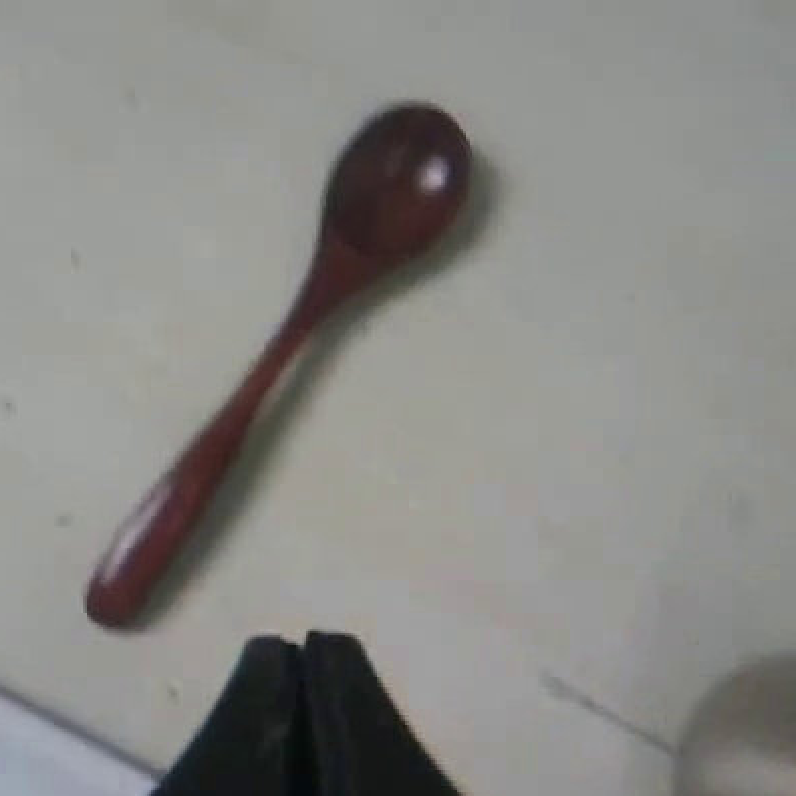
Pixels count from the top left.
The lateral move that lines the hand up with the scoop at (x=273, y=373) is 0.3 inches to the left.
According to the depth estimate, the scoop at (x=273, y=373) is 11.4 inches from the camera.
